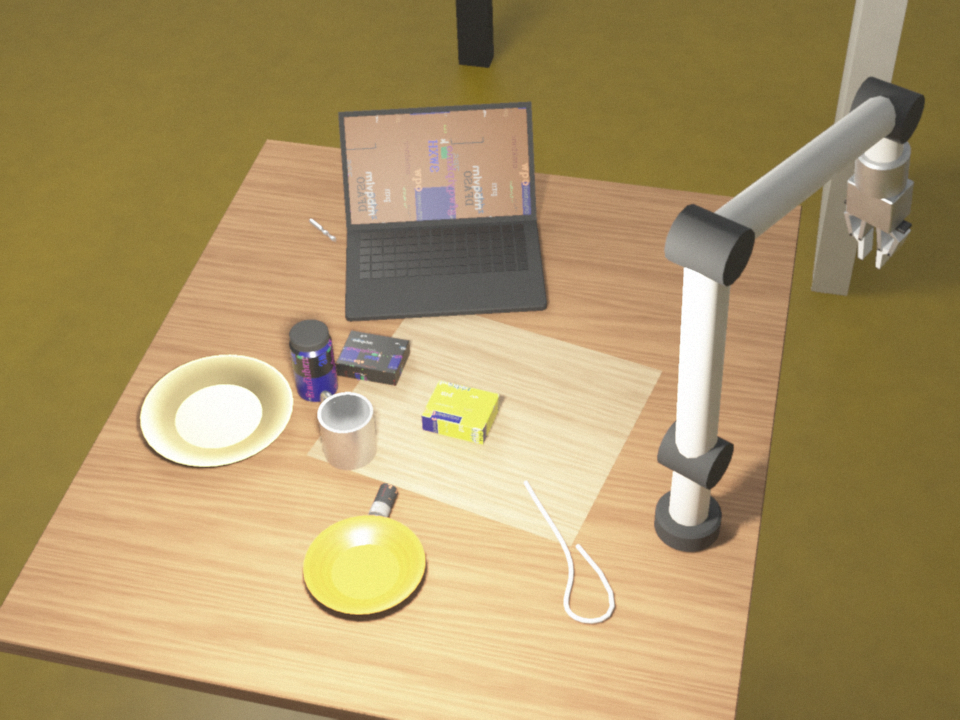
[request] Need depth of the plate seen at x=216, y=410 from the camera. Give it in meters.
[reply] 2.05 m.
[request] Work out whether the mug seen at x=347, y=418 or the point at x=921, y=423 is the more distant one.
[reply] The point at x=921, y=423.
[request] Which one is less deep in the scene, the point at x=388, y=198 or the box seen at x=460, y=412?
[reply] The box seen at x=460, y=412.
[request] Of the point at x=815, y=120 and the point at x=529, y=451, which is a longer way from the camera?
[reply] The point at x=815, y=120.
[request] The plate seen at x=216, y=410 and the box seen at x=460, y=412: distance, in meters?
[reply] 0.35 m.
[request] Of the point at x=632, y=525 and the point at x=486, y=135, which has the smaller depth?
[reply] The point at x=632, y=525.
